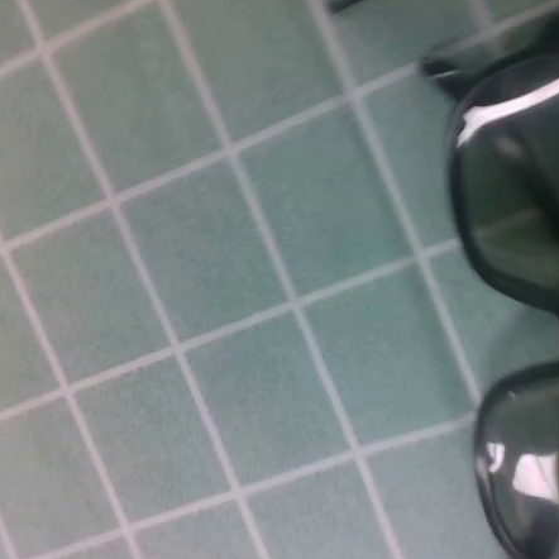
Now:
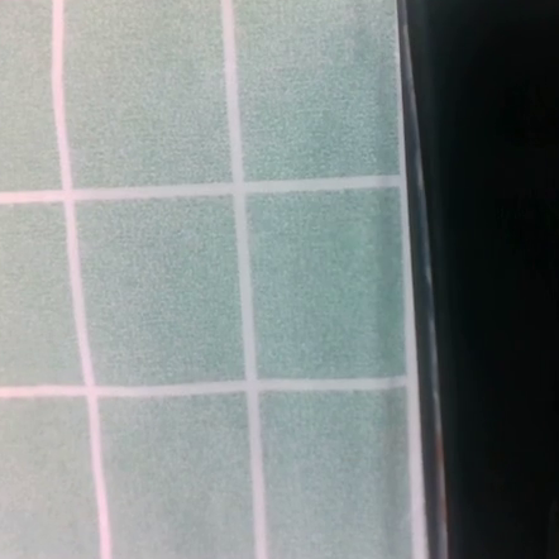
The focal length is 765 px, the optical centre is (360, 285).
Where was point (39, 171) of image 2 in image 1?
out of view
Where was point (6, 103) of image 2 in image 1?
out of view
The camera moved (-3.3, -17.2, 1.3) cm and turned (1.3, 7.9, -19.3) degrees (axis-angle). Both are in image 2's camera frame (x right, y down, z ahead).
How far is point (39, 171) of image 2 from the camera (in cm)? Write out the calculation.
Match in image 1: out of view, so can't triangulate
Estimated depth: about 20.4 cm
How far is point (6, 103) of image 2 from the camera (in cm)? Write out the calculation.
Match in image 1: out of view, so can't triangulate
Estimated depth: about 20.4 cm
